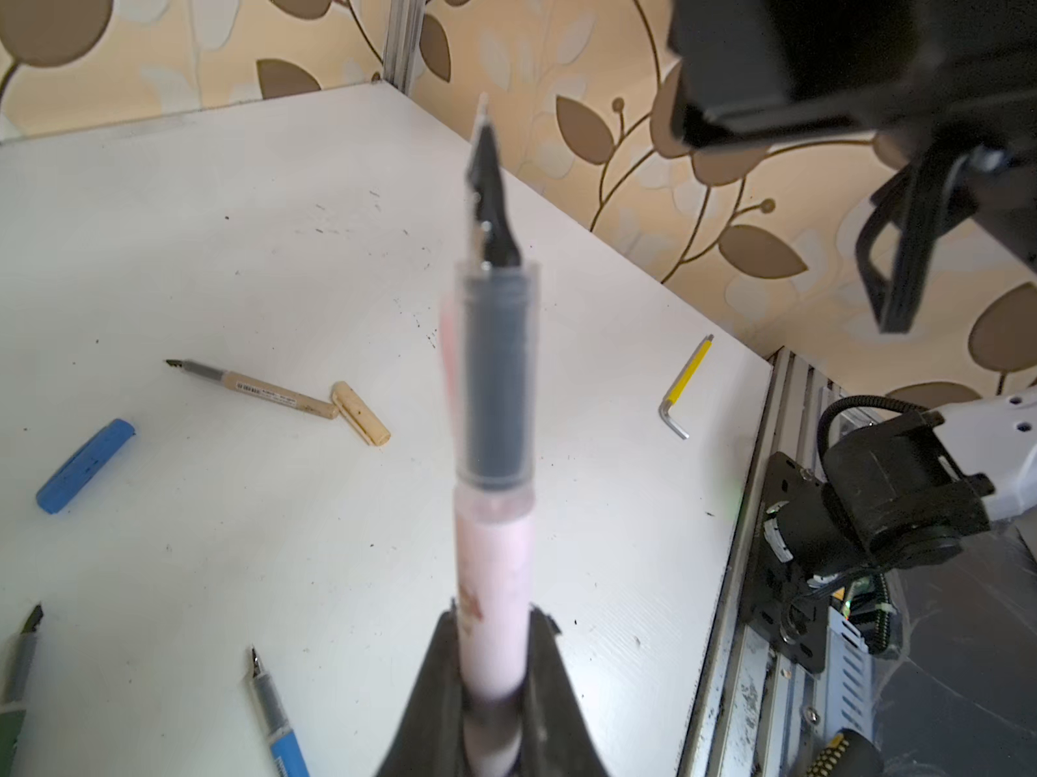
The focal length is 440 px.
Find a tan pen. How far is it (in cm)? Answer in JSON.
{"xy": [236, 380], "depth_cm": 31.7}
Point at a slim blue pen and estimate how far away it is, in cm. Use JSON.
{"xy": [283, 746], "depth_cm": 21.6}
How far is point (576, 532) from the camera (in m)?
0.346
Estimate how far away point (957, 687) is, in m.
0.374
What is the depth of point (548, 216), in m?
0.612
